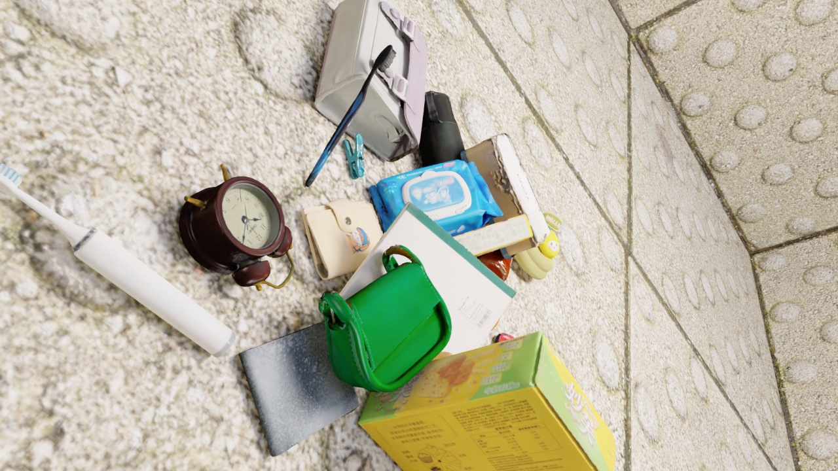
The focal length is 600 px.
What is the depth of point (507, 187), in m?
0.831
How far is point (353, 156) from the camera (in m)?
0.743
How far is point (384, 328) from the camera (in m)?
0.571
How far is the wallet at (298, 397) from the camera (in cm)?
57.4
